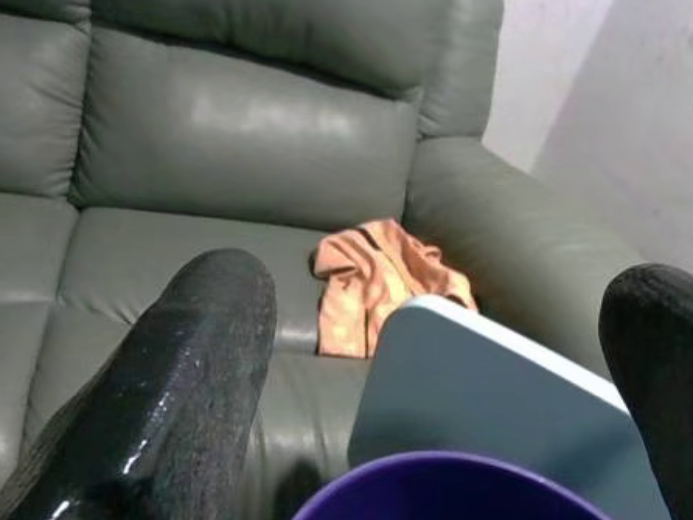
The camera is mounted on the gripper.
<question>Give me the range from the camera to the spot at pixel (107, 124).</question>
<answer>90.1 cm</answer>
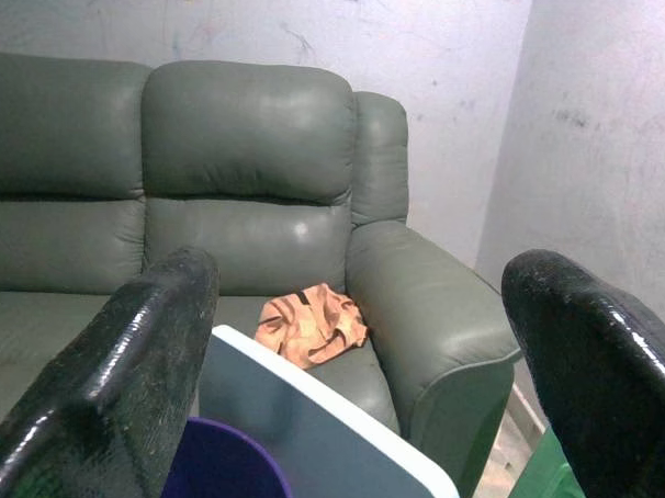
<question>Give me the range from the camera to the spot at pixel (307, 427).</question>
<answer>48.8 cm</answer>
